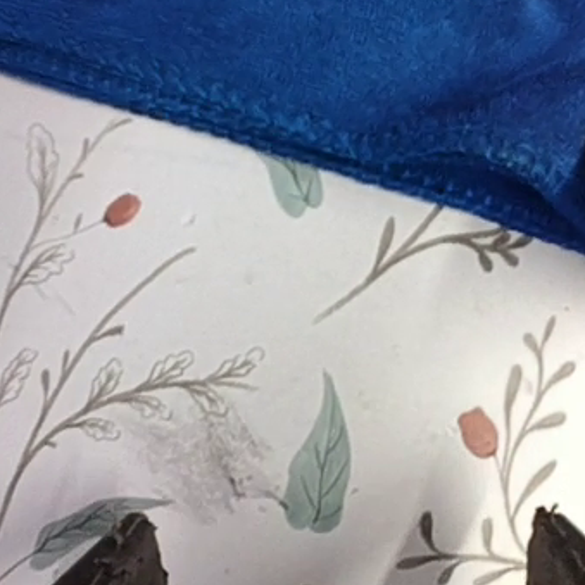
- Where's the layered blue cloth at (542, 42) relative to the claw, left or right? Answer in a sentence.
- To center on the layered blue cloth, the arm must translate right.
- What is the depth gap between the gripper fingertips and the layered blue cloth, along the approach direction only? Round it. Answer in a sentence.
- The approach-axis offset between the TCP and the layered blue cloth is 0.06 metres.
- What vertical correction in the tool frame aligns the tool tip with the layered blue cloth? Round it. Answer in a sentence.
- In the eye-in-hand camera, the up/down gap between the gripper's aim and the layered blue cloth is 0.08 metres up.
